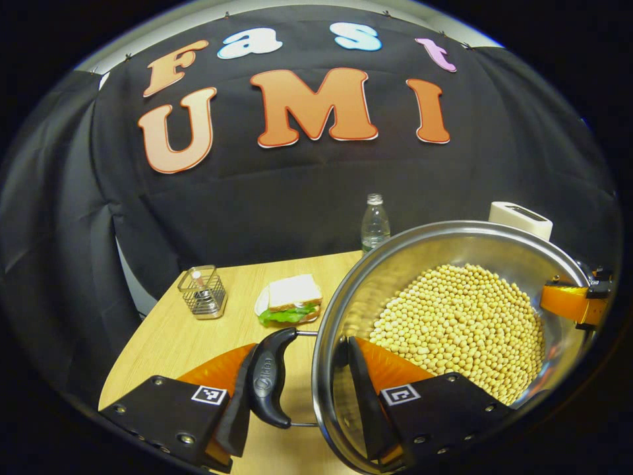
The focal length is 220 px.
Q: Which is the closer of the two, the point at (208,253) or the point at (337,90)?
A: the point at (337,90)
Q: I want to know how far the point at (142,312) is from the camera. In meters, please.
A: 0.61 m
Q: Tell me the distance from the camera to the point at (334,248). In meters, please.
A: 0.79 m
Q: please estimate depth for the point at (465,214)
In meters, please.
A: 0.74 m
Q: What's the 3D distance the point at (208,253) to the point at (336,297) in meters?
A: 0.77 m
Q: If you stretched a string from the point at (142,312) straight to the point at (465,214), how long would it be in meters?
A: 1.46 m
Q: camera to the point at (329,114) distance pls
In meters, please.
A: 0.55 m
